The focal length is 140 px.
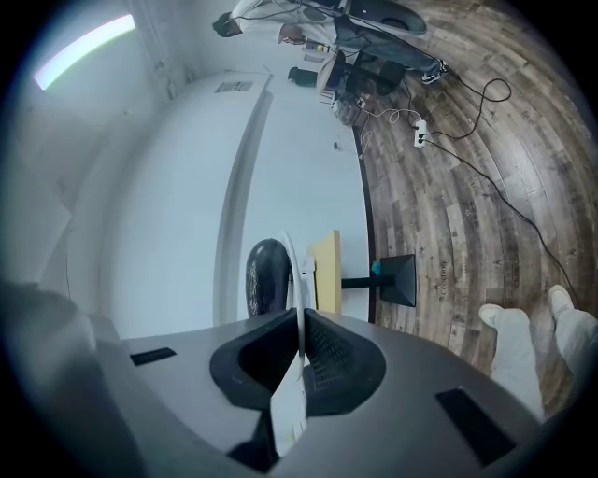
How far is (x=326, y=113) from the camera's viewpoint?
179.1 cm

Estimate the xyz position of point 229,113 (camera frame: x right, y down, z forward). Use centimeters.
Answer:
(-90.1, -158.7, 133.3)

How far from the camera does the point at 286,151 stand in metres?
1.485

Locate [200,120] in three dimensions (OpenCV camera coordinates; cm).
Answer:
(-126.0, -148.1, 124.7)

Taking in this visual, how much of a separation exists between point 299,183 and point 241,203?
0.623 m

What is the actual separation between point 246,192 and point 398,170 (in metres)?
1.487

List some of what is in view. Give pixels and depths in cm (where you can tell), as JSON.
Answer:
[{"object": "plate", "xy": [298, 280]}, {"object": "eggplant", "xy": [265, 276], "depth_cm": 12.6}]

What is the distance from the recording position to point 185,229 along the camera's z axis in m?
0.996

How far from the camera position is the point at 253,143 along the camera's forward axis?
4.728 feet

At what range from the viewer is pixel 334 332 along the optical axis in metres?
0.072

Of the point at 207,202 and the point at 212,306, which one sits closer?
the point at 212,306

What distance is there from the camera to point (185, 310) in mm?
864

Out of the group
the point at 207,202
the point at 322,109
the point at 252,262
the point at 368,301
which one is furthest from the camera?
the point at 322,109

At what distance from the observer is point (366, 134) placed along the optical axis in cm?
156.8

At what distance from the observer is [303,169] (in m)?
1.467

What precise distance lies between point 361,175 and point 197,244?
1.897m

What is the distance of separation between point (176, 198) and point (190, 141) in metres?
0.749

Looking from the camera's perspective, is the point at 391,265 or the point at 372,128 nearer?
the point at 391,265
